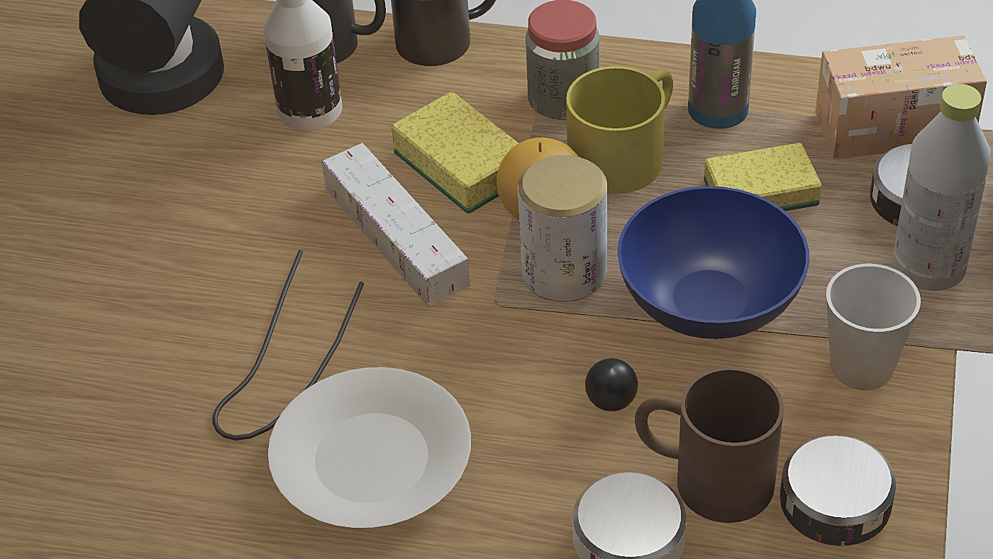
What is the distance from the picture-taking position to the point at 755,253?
5.055ft

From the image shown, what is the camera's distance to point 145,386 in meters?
1.490

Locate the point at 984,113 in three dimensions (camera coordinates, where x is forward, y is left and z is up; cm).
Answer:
(278.6, -76.1, 25.9)

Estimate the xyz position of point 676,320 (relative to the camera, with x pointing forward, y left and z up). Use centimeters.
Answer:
(144.4, -14.5, -3.4)

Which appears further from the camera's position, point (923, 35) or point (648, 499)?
point (923, 35)

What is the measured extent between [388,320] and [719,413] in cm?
30.9

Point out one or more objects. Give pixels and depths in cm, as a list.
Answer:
- jar (559, 53): 163.5 cm
- bottle (942, 194): 144.4 cm

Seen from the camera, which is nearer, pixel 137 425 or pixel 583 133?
pixel 137 425

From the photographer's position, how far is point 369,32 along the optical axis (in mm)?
1756

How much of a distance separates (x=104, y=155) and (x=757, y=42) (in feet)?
4.914

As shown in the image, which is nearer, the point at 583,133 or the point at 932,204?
the point at 932,204

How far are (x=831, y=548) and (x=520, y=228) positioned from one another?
14.61 inches

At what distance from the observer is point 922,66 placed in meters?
1.613

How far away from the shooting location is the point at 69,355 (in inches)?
59.73

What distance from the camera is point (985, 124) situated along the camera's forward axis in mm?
2768

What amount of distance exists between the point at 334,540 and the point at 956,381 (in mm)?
1285

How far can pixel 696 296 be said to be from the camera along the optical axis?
5.007 ft

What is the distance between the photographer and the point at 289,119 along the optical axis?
169.9 centimetres
